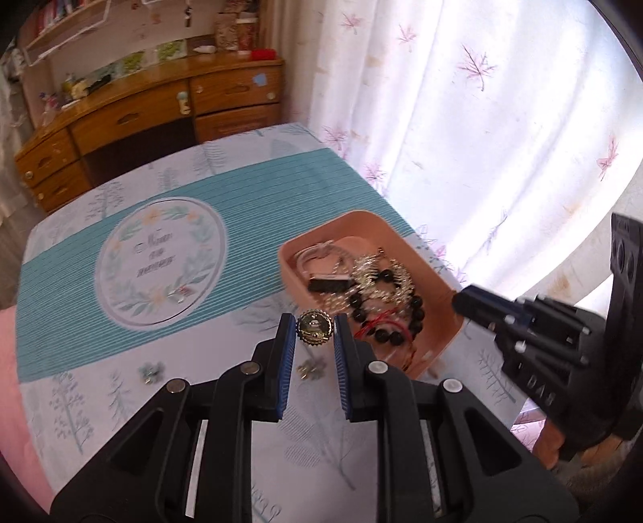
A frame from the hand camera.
<question>For this image, determine the depth of the surface at (471, 143). Reply in plain English.</question>
<answer>The photo places the surface at (471, 143) at a depth of 0.298 meters.</answer>
<question>depth of the surface at (351, 299)
Reply in plain English.</question>
<answer>In camera coordinates, the surface at (351, 299) has a depth of 0.249 meters.</answer>
<question>From the camera's point of view, which is nearer: the surface at (372, 209) or the surface at (247, 46)? Reply in plain English.</question>
<answer>Checking the surface at (372, 209) against the surface at (247, 46), the one with less depth is the surface at (372, 209).</answer>
<question>How far away does the surface at (334, 415) sit from the point where this was shot? Reply in plain English.</question>
<answer>The z-distance from the camera to the surface at (334, 415) is 0.194 meters.</answer>
<question>How far away from the viewer does the surface at (281, 281) sit? Reply in plain English.</question>
<answer>Looking through the camera, the surface at (281, 281) is about 0.273 meters away.</answer>
